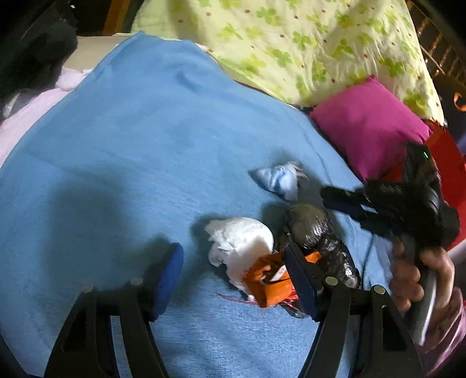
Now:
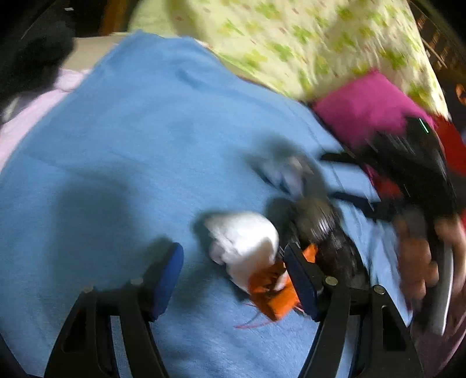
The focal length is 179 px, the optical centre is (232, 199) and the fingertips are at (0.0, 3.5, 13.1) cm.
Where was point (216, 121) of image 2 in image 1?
[213, 126]
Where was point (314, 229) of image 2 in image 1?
[307, 233]
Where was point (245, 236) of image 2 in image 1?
[243, 239]
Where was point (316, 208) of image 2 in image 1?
[309, 213]
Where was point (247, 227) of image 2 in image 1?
[245, 230]
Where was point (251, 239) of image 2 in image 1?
[248, 242]
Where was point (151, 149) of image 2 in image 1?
[148, 152]
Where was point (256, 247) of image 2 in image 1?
[253, 249]
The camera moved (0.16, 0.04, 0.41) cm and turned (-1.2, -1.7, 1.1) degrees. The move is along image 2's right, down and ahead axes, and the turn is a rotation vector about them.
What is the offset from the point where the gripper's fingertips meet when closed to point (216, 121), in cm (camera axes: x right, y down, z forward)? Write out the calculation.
Match in image 1: (213, 126)
Lens distortion: small
Corrected for the turn = (213, 126) rotated by (1.2, 1.7, -1.1) degrees = (217, 122)
Disparity in x = 217 - 216 = 1 px, too small to triangulate
Depth by eye ~ 25.2 cm
Right of the camera ~ -2.4 cm
Down from the camera ~ -11.8 cm
From the fingertips = (right, down, depth) - fingertips = (-2.4, -11.8, 25.2) - (0.0, 3.5, 13.1) = (-2.4, -15.3, 12.1) cm
Between the fingers? no
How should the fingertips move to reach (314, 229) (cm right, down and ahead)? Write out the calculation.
Match in image 1: (307, 233)
Lens distortion: small
Corrected for the turn = (307, 233) rotated by (1.2, 1.7, -1.1) degrees = (314, 228)
Disparity in y = 228 - 229 = -1 px, too small to triangulate
Depth by eye ~ 14.5 cm
Right of the camera ~ 7.3 cm
Down from the camera ~ 2.7 cm
From the fingertips = (right, down, depth) - fingertips = (7.3, 2.7, 14.5) - (0.0, 3.5, 13.1) = (7.3, -0.8, 1.4) cm
Between the fingers? no
